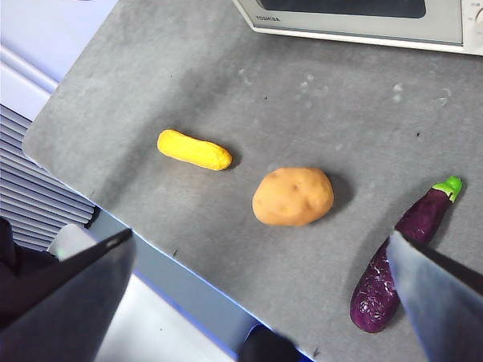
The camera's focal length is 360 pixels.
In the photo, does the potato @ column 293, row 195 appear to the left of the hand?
No
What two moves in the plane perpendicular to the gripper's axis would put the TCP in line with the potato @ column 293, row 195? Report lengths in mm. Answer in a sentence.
Move the gripper 31 mm to the right and 86 mm down.
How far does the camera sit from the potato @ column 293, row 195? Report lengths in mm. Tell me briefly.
Maybe 366 mm.
